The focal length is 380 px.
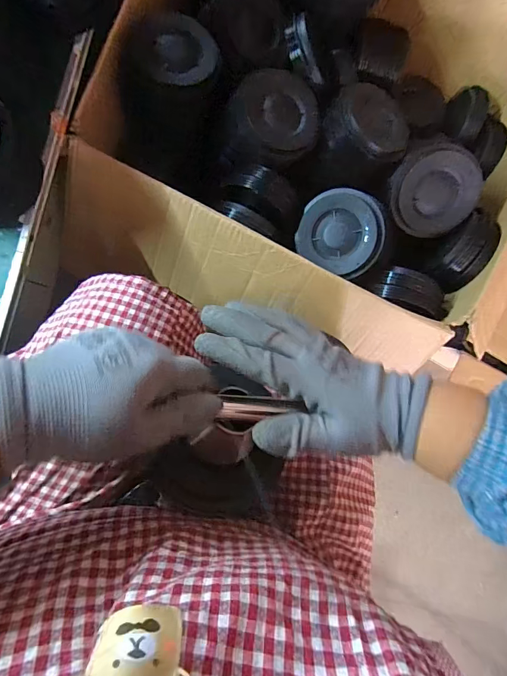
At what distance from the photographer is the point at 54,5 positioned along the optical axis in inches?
16.46

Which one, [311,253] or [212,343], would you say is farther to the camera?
[311,253]

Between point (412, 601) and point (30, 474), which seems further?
point (412, 601)

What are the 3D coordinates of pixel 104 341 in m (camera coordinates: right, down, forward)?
(-0.088, 0.002, 0.224)

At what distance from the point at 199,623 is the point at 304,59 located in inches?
24.77

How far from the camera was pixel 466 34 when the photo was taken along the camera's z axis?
0.61 metres

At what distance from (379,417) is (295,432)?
56 mm

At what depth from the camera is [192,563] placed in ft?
0.72

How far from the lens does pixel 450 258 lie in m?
0.56

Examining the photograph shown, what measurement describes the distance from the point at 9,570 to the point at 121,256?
17.12 inches

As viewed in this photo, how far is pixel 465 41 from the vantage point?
62.3cm

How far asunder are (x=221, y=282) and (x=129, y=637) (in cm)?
45.2

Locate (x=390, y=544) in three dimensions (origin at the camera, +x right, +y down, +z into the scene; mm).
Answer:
(450, 678, 1252)

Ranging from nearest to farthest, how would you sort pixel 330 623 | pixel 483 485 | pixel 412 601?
pixel 330 623 → pixel 483 485 → pixel 412 601

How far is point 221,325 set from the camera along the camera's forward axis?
0.899ft

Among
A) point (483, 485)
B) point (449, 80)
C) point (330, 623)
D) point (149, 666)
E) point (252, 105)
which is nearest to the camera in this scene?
point (149, 666)

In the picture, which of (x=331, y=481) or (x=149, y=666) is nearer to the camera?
(x=149, y=666)

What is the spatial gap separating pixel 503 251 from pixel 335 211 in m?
0.24

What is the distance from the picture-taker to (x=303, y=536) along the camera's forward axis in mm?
352

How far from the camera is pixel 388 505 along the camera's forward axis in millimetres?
1258

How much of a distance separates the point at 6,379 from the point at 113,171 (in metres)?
0.38

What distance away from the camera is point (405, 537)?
123.8 centimetres

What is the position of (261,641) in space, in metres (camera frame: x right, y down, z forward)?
(0.004, 0.141, 0.177)
